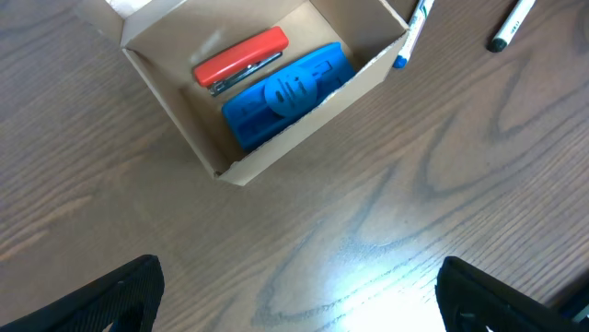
**Please say whether the black-capped white marker seen at 511,22 lies to the right of the robot's hand.**
Yep.

**From the fingertips, how would one move along the gripper's axes to arrive at the red stapler seen at 241,60 (metres)? Number only. Count left and down and forward as positive.**
(+0.056, -0.036, +0.248)

**For the tool to point directly at the black-capped white marker seen at 511,22, does it move up or down in the camera picture?**
up

